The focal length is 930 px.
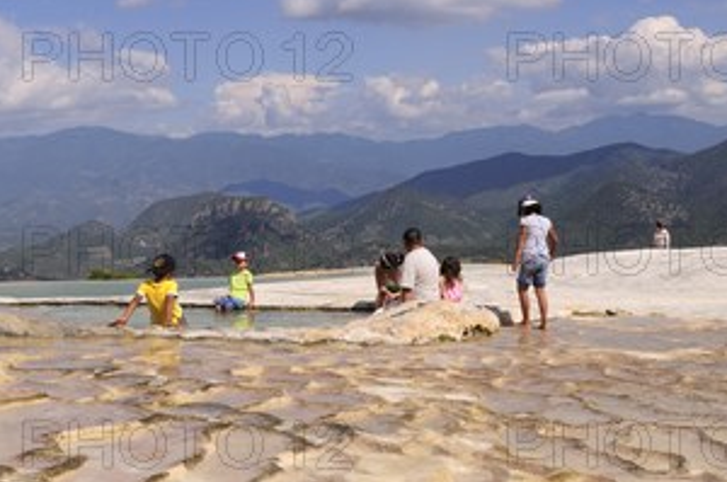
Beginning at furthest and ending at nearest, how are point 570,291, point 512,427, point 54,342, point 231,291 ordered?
point 570,291
point 231,291
point 54,342
point 512,427

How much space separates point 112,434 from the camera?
409 centimetres

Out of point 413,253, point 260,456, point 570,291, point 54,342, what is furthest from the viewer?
point 570,291

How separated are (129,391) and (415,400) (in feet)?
5.38

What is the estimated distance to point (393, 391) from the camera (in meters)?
5.52

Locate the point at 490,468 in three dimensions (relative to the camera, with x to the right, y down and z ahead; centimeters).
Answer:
(52, 94, 384)

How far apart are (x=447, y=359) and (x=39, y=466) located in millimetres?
4615

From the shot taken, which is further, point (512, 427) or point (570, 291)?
point (570, 291)

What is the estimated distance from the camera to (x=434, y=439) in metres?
4.25

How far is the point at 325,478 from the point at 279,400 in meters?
1.59

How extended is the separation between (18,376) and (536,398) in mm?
3166

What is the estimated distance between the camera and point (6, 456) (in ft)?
11.8

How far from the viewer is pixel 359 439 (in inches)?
164

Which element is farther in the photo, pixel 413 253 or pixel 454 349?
pixel 413 253

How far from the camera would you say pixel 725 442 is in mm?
4670

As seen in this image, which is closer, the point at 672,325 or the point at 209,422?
the point at 209,422

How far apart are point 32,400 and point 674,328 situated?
8465 millimetres

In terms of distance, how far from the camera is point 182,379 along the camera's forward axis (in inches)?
227

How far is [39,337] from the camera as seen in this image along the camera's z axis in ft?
27.4

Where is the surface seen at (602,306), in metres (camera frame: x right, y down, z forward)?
(3.69, 1.05, 14.96)

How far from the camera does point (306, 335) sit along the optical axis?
9314 millimetres

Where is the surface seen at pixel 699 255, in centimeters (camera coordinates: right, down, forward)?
(719, 37, 2106)

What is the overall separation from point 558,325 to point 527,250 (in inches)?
63.7
